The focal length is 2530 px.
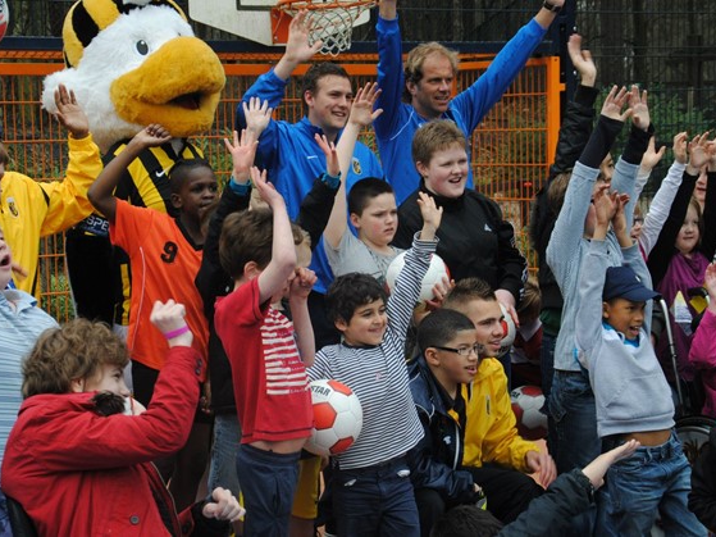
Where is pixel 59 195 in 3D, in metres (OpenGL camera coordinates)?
(-1.40, 0.34, -11.81)

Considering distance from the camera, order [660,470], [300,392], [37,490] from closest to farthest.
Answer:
[37,490] → [300,392] → [660,470]

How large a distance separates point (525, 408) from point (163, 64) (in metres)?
2.47

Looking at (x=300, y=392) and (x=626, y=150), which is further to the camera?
(x=626, y=150)

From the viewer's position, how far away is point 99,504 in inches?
291

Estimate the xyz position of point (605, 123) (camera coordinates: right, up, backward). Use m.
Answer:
(1.12, 0.65, -11.44)

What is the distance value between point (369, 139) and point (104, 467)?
1051cm

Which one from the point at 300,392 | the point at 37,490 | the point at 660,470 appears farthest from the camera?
the point at 660,470

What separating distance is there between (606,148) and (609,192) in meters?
0.24

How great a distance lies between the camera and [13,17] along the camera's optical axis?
19.8 m

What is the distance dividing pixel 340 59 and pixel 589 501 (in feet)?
28.9

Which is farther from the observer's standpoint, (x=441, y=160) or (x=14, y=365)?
(x=441, y=160)

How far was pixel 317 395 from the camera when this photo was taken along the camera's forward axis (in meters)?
9.59

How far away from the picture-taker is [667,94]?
1948cm

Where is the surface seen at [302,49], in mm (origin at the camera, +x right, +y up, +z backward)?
(-258, 1025, -11841)

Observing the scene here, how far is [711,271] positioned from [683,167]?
93 cm

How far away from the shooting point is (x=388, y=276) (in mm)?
11051

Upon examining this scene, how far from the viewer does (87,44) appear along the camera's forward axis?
1283 cm

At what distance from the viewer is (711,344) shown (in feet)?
40.4

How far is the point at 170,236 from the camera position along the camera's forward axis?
431 inches

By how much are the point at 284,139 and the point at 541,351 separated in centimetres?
189

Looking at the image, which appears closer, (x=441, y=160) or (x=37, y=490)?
(x=37, y=490)

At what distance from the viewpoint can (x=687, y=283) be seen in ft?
43.9
